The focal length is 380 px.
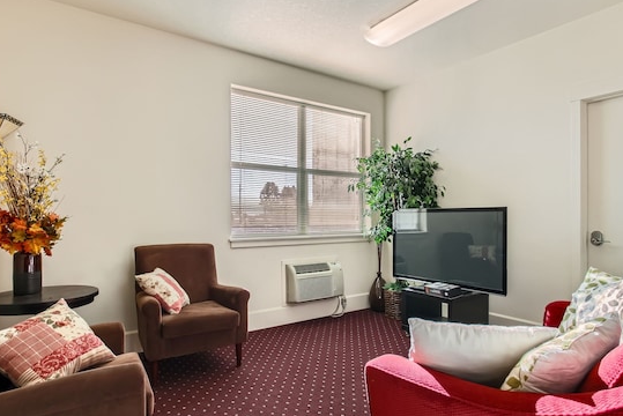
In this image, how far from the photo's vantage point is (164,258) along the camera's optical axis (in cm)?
306

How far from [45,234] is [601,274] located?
3220 millimetres

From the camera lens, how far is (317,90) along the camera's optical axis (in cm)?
419

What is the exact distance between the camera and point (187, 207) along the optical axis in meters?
3.40

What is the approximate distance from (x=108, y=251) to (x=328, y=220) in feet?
7.36

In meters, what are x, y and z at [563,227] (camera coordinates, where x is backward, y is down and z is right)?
(-3.09, 0.16, 2.08)

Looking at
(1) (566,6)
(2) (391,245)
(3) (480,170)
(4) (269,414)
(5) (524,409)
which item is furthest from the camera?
(2) (391,245)

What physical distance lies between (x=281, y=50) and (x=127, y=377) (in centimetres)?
309

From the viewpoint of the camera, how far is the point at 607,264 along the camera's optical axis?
9.63ft

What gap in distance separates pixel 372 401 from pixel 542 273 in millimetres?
2651

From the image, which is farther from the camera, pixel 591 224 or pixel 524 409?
pixel 591 224

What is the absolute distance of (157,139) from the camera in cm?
326

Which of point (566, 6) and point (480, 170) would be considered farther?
point (480, 170)

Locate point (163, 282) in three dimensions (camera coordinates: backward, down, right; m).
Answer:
(-2.80, 0.54, -1.07)

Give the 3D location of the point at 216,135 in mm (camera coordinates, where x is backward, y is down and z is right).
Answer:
(-3559, -673, -880)

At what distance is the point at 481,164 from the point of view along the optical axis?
3.71 meters

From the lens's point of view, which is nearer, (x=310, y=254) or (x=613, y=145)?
(x=613, y=145)

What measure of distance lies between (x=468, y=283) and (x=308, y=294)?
1.56 metres

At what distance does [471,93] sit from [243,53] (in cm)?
229

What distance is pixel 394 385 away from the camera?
120cm

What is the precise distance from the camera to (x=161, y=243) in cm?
328

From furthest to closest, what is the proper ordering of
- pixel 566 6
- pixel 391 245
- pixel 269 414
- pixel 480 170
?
pixel 391 245, pixel 480 170, pixel 566 6, pixel 269 414

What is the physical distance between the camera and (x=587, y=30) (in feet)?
9.57
